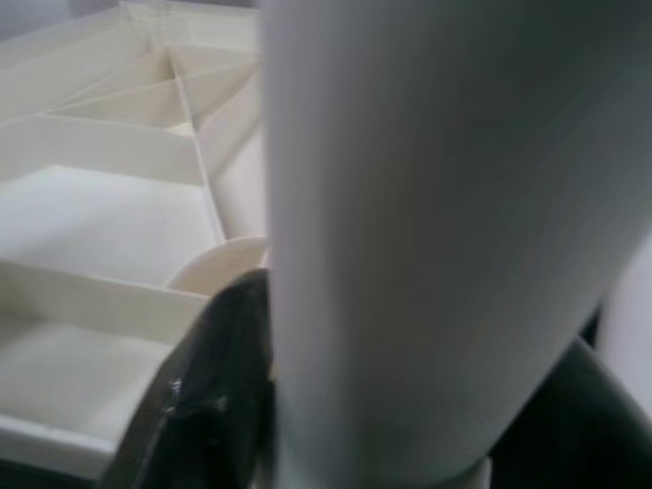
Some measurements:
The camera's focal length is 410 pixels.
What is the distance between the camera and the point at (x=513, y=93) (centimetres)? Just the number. 4.2
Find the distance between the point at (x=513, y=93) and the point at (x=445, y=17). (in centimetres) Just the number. 1.0
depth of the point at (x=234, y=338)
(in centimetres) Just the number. 6.2
